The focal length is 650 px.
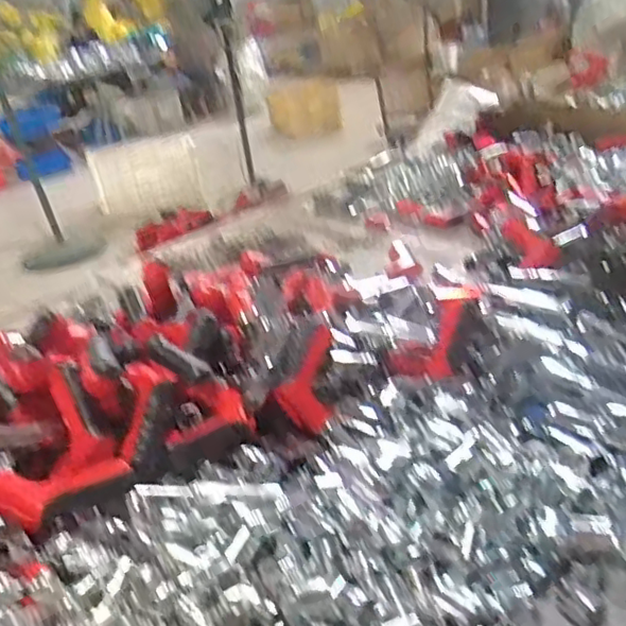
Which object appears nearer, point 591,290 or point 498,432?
point 498,432

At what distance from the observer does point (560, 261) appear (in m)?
1.027

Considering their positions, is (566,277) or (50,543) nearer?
(50,543)

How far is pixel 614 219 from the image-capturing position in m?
1.144

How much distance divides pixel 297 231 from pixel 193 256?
23.1cm

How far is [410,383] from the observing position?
0.809 meters

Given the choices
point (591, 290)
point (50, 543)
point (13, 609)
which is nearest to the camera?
point (13, 609)

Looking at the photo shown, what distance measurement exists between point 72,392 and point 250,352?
0.232m

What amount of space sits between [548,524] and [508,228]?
0.590 m

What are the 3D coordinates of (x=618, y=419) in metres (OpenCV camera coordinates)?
(0.355, 0.124, 0.757)

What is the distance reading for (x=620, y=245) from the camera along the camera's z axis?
1067 mm

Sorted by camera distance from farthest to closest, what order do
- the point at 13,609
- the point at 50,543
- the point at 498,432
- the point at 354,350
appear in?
the point at 354,350
the point at 498,432
the point at 50,543
the point at 13,609

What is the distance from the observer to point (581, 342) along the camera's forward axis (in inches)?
34.56

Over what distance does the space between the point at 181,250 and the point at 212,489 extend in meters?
0.869

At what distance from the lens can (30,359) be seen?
68.6 centimetres

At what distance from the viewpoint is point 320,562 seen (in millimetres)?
582

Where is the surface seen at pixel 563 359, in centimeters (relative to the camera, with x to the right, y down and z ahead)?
(32.5, 6.0, 84.2)

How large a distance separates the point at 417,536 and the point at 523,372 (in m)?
0.344

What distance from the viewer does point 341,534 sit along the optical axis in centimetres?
58.8

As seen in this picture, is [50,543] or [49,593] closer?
[49,593]

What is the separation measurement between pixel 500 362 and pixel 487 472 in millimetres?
278

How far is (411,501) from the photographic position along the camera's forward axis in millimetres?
640

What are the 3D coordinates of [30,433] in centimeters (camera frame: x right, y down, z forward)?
(-29.4, 12.5, 67.7)
